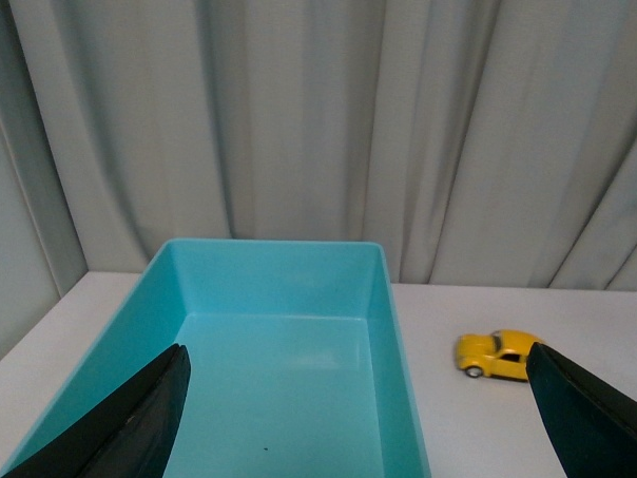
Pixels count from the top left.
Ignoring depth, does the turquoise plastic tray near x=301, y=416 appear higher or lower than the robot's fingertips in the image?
lower
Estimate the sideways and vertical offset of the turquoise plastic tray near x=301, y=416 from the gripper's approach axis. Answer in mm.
left by 20 millimeters / down by 250 millimeters
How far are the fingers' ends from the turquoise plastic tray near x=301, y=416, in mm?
around 312 millimeters
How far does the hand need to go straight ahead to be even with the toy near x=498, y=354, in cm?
around 24.4 centimeters
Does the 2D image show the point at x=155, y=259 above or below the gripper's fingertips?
above
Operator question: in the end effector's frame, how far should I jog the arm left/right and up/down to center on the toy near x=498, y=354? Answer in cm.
right by 17.9 centimeters / down by 22.8 centimeters
